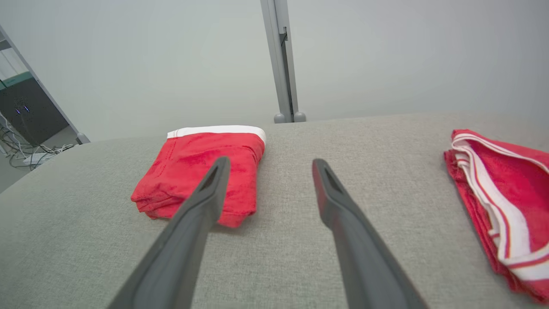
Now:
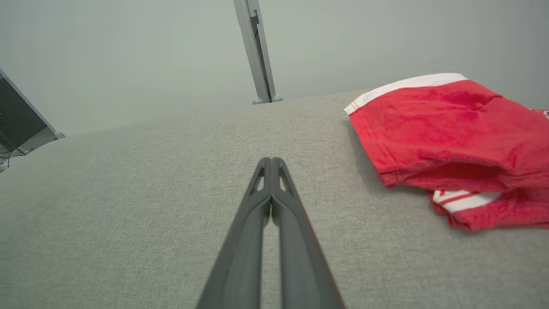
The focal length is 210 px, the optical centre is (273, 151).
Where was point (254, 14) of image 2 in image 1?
[284, 31]
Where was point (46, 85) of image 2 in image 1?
[74, 88]
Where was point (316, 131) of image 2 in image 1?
[352, 161]
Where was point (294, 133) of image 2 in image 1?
[328, 162]
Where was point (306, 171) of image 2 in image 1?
hidden
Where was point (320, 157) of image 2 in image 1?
[359, 193]
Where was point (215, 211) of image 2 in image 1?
[247, 247]
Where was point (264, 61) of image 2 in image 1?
[290, 77]
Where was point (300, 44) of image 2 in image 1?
[327, 62]
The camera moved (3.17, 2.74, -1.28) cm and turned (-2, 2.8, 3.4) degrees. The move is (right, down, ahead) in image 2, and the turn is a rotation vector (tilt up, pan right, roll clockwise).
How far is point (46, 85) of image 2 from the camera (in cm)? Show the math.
In image 1: (74, 88)
Lens distortion: too large to triangulate
Estimated depth ≈ 78.1 cm
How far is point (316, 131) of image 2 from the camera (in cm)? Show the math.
In image 1: (352, 161)
Lens distortion: small
With the camera's turn undone = (352, 161) rotated by (2, -2.8, -3.4) degrees = (341, 149)
Shift in x = 341 - 316 = 25 px
Pixels from centre = 341 - 273 = 68 px
Depth = (focal length × move right - pixels from centre × move ahead) / shift = (210 × 3.17 - 68 × (-1.28)) / 25 = (665.7 - (-87.04)) / 25 = 752.74 / 25 = 30.1 cm
